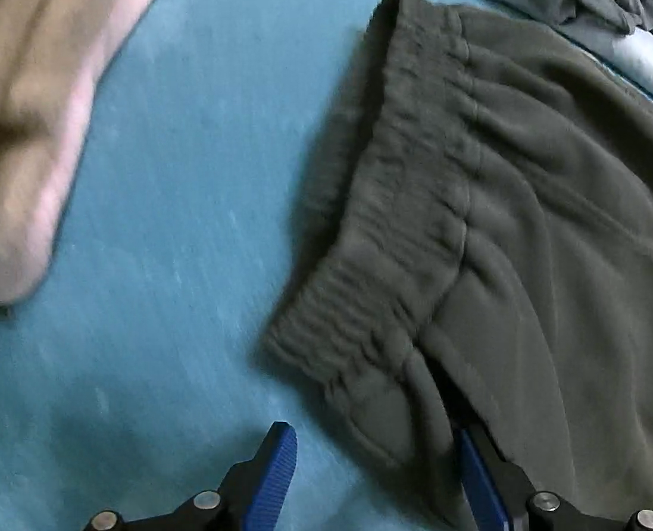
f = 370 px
Measured from the camera, the point at 418,133 is 0.14 m away.
The distance between the camera and the elastic waistband seen at 394,200 comes out to 0.13 m.
From the look of it, the teal floral bedspread seen at 175,248 is 0.15 m from the camera.
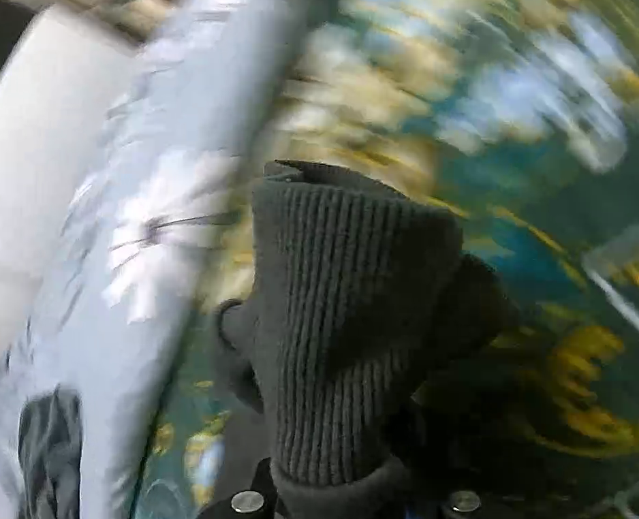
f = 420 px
Measured from the camera, the dark green floral bedspread seen at 588,186 is 0.16 m away.
The distance between the camera and the point at 51,268 comes out to 1.07 m.
From the look of it, the ribbed cuff seen at 337,323 is 0.07 m from the camera.
